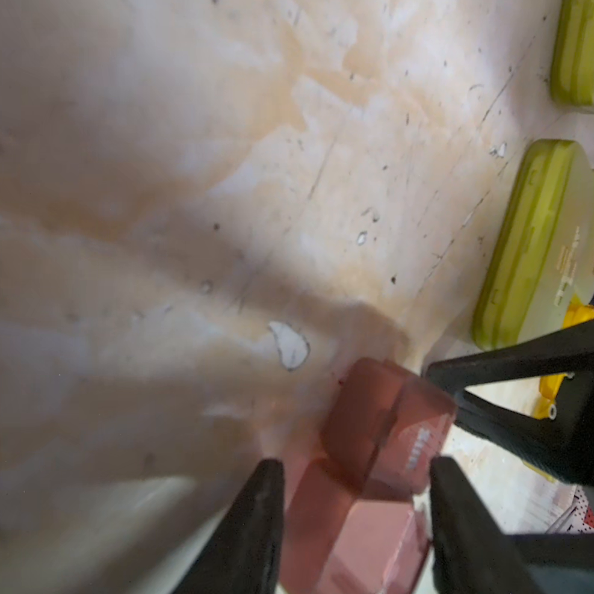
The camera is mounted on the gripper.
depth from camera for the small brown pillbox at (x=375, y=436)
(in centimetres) 10.5 centimetres
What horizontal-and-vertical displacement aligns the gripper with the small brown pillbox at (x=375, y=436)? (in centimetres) right 0.5 centimetres, then up 0.0 centimetres
